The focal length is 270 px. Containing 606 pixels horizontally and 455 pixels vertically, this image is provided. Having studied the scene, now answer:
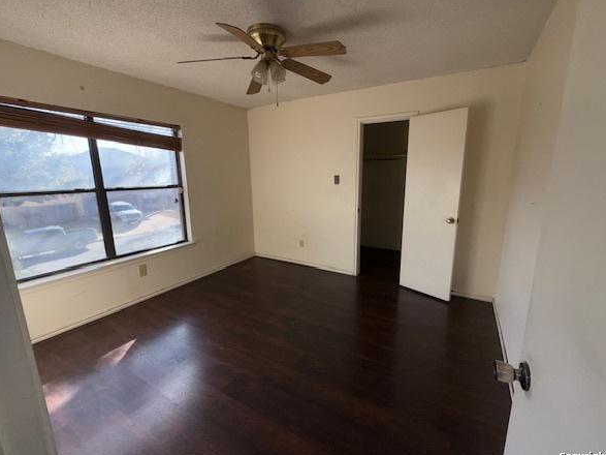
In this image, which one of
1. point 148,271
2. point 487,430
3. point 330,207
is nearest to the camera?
point 487,430

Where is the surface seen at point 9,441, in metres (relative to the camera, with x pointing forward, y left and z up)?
(0.50, 0.53, -0.39)

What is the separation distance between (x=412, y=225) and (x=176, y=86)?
3.03 meters

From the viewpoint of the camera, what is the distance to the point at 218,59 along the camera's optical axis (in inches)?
83.2

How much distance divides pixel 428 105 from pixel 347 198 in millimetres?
1345

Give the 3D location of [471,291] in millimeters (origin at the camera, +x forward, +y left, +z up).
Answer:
(2841, -1832, -689)

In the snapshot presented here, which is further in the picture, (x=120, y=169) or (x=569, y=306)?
(x=120, y=169)

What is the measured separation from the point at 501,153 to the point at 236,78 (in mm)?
2664

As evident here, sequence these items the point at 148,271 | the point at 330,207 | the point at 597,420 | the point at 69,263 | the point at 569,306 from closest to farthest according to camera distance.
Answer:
the point at 597,420
the point at 569,306
the point at 69,263
the point at 148,271
the point at 330,207

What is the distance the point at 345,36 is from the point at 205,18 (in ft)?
3.07

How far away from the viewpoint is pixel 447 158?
2.56 m

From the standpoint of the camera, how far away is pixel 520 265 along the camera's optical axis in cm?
178

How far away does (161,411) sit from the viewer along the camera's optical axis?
5.30ft

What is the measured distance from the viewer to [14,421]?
0.50m

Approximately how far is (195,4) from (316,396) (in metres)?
2.43

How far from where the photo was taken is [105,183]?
2.63 m

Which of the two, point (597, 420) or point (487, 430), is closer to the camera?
point (597, 420)

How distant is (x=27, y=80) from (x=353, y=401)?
326 centimetres

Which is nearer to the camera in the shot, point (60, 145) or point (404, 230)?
point (60, 145)

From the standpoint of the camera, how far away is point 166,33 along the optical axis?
72.6 inches

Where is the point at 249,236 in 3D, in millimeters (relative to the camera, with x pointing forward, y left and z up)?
(4342, 857, -142)

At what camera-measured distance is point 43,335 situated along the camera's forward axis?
232 cm

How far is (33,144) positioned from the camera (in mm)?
2175
